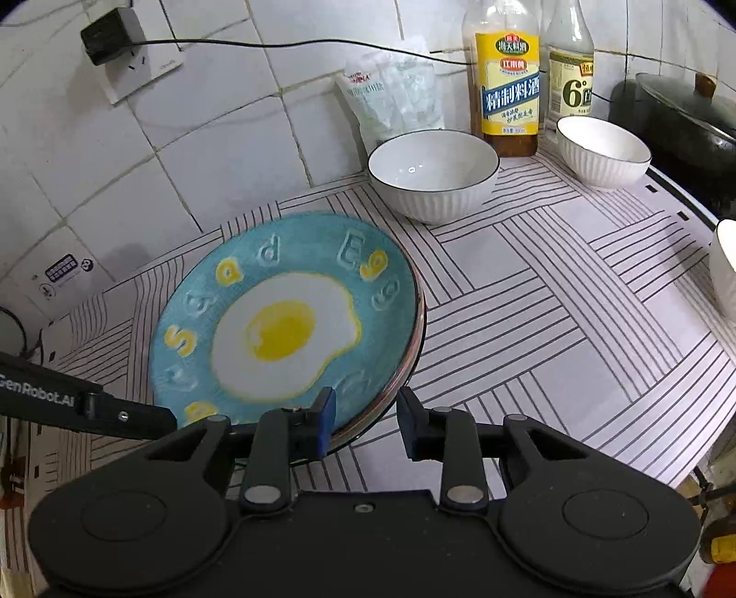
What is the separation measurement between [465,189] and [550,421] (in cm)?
17.6

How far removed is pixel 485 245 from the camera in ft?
0.908

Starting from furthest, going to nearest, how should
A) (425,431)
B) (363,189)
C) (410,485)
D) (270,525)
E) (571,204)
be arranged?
(363,189) > (571,204) > (410,485) > (425,431) > (270,525)

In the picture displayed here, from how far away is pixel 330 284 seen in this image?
25.1cm

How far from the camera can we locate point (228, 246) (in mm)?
272

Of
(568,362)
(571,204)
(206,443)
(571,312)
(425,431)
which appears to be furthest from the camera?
(571,204)

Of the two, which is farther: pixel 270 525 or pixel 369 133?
pixel 369 133

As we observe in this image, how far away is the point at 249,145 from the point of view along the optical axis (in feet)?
1.060

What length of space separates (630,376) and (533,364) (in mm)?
78

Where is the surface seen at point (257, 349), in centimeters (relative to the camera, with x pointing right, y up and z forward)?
(-7.6, -2.1, 23.0)

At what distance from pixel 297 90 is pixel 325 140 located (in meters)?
0.072

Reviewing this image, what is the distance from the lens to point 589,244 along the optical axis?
0.255 m

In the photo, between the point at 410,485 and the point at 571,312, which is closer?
the point at 410,485

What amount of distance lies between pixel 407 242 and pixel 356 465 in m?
0.193

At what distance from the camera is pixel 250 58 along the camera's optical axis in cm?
24.9

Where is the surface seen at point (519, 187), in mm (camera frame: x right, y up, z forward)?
(164, 142, 316)

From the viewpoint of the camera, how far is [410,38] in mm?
265

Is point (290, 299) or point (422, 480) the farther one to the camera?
point (290, 299)

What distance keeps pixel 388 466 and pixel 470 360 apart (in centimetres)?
8.8

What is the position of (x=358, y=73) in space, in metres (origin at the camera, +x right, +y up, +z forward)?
(-0.007, 0.251, 0.279)

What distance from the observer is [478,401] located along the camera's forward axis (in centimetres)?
20.1

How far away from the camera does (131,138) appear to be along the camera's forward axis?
256mm

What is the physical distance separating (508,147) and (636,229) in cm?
17.8
